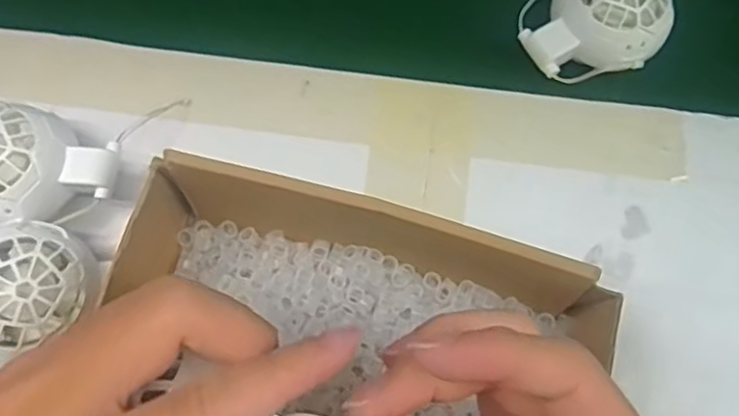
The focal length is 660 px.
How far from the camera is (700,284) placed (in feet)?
1.097

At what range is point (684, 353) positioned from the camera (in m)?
0.331

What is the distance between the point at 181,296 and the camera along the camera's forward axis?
0.609ft

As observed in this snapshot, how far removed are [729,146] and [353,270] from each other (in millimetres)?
215

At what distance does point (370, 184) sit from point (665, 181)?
0.157 m

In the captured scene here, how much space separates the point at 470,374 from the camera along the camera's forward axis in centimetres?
17.6

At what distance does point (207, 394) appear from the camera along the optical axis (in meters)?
0.179

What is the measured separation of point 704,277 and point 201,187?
0.258 m

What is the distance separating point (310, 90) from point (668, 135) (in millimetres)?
199

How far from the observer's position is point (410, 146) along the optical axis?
1.170 ft

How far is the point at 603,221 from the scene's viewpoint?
34.4 cm

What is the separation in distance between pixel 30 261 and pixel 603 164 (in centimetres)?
28.0

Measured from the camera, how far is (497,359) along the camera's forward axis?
17.7cm

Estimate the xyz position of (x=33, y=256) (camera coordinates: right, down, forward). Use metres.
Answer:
(-0.144, 0.019, 0.291)

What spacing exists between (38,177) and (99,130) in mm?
50

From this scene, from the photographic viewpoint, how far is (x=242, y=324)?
0.195 meters

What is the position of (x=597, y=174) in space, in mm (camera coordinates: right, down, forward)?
(122, -19, 348)

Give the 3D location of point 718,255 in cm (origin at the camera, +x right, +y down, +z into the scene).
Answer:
(18.0, 2.3, 33.7)
